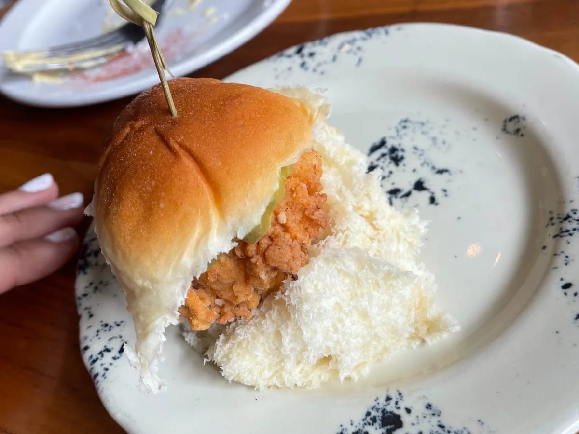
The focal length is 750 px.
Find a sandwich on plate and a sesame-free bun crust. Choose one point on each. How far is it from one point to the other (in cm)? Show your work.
Sandwich on plate: at (258, 237), depth ≈ 21.3 cm
Sesame-free bun crust: at (187, 189), depth ≈ 20.3 cm
Offset in the image plane ≈ 2.3 cm
Depth offset = 21.3 - 20.3 = 1.0 cm
Distance = √(offset in the image plane² + depth offset²) = √(2.3² + 1.0²) = 2.5 cm
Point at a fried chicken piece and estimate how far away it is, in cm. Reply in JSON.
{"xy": [264, 254], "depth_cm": 21.7}
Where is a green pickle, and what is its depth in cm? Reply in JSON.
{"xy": [269, 208], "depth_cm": 21.2}
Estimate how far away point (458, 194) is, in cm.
26.4
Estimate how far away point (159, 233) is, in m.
0.20
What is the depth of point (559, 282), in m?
0.22
